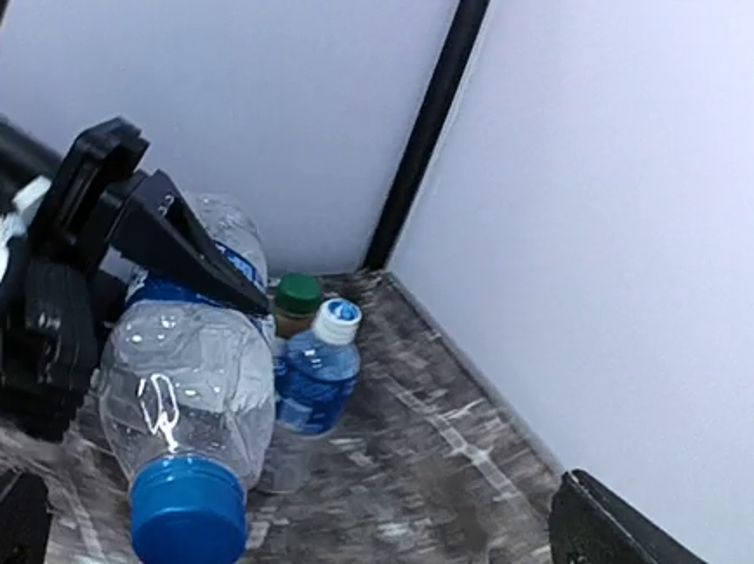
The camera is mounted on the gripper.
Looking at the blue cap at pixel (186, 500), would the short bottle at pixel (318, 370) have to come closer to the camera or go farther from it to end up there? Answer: closer
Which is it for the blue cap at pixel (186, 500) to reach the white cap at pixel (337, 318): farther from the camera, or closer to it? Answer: farther
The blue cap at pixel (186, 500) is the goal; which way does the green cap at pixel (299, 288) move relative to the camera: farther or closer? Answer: closer
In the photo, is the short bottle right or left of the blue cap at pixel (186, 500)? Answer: right
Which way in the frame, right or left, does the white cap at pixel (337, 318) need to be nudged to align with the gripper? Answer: left
